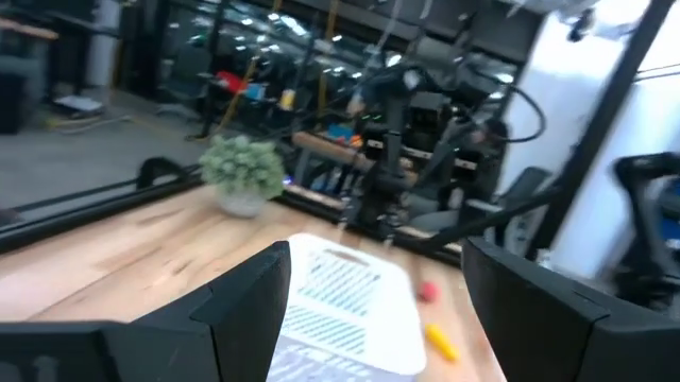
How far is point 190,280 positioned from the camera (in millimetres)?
417

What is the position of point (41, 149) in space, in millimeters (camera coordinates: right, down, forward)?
(-2519, -379, 2843)

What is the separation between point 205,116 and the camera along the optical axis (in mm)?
4859

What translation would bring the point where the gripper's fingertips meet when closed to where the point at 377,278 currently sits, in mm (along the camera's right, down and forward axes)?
(33, 88, 327)

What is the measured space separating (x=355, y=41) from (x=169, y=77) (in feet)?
9.106

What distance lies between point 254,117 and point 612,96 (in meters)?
4.466

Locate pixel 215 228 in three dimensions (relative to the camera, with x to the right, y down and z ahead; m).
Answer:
(-0.212, 0.057, 0.568)

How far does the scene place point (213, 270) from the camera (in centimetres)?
45.4

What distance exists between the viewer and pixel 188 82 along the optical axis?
4932 millimetres

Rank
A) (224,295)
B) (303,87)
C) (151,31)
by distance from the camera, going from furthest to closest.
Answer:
(151,31), (303,87), (224,295)

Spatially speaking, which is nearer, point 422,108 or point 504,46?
point 422,108

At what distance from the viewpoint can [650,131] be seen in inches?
144.39

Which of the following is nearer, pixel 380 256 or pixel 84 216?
pixel 84 216

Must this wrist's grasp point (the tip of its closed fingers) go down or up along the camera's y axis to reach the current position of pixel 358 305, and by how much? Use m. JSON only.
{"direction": "down", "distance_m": 0.124}

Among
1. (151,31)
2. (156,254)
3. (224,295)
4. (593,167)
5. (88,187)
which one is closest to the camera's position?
(224,295)

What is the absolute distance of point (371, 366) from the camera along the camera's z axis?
249mm

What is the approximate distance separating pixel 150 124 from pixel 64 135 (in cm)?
142.5

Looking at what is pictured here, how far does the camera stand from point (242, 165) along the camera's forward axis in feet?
1.934

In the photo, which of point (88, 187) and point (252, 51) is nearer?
point (88, 187)

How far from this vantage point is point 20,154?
260.6 cm

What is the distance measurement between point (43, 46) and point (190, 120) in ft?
6.154

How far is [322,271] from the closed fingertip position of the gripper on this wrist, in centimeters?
34.1

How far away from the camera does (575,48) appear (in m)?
3.736

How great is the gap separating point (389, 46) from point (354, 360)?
14.491ft

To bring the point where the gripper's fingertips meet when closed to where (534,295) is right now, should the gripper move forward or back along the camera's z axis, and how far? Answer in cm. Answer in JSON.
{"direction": "back", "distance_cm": 3.8}

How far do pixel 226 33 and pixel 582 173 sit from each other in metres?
5.006

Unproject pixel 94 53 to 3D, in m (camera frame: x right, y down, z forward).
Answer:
(-3.274, -1.850, 4.465)
